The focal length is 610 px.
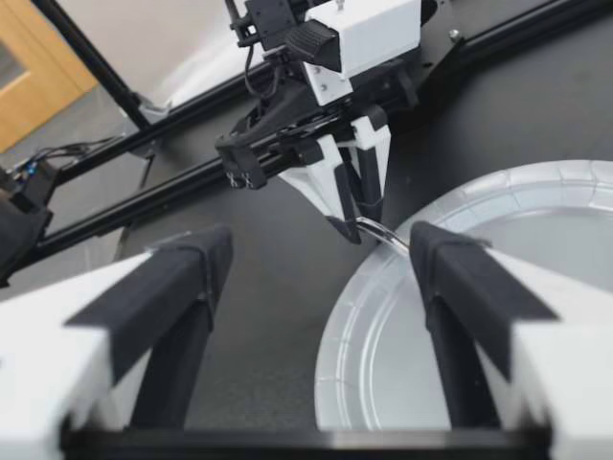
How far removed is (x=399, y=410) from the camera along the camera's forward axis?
0.358 m

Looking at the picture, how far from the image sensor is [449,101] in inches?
21.68

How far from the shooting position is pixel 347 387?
0.381 metres

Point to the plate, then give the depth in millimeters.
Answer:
[384, 326], 405 millimeters

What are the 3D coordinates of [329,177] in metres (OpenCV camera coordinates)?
(0.016, -0.039, 0.387)

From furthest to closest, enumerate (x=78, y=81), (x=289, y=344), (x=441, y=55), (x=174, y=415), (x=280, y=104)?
(x=78, y=81) > (x=441, y=55) > (x=289, y=344) > (x=280, y=104) > (x=174, y=415)

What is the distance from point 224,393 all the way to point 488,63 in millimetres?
374

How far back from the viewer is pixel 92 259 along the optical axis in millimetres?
2021

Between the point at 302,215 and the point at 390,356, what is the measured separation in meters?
0.194

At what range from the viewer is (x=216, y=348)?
1.578ft

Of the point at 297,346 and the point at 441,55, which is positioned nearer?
the point at 297,346

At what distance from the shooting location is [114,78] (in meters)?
0.793

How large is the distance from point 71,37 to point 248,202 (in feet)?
1.117

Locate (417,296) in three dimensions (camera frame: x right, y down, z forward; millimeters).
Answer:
(76, 38, 409)

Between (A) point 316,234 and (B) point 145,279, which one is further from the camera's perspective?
(A) point 316,234

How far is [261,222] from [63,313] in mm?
498

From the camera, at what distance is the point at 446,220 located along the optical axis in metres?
0.435

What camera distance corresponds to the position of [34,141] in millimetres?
3442
